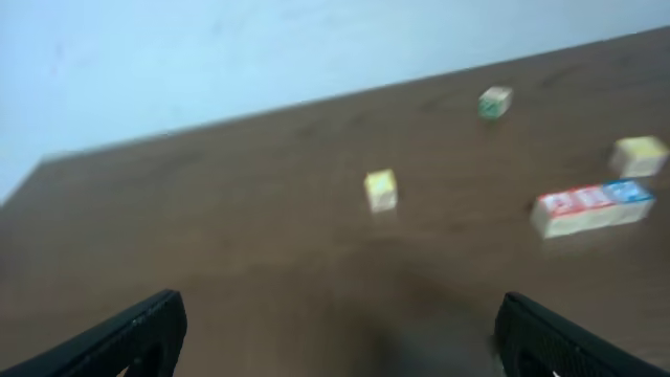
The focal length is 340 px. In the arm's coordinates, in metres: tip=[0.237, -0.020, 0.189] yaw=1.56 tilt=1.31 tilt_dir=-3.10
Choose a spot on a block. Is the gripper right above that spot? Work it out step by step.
Block: at (641, 152)
Spot straight below the gripper: below the image
Gap right in the image ≈ 0.289 m
Gap up in the image ≈ 0.238 m
Image right, in the arm's axes = (cos(yaw), sin(yaw)) = (cos(1.56), sin(1.56)) = (0.011, 1.000)
Image up, in the arm's axes = (-sin(yaw), cos(yaw)) = (-1.000, 0.011)
Move = gap right × image right + gap up × image up = 0.289 × (0.011, 1.000) + 0.238 × (-1.000, 0.011) = (-0.235, 0.292) m
New position = tip + move = (0.237, -0.020) + (-0.235, 0.292) = (0.002, 0.272) m
Distance to move = √((-0.235)² + 0.292²) = 0.375 m
Lined up (within 0.02 m)? 0.375 ≥ 0.02, so no
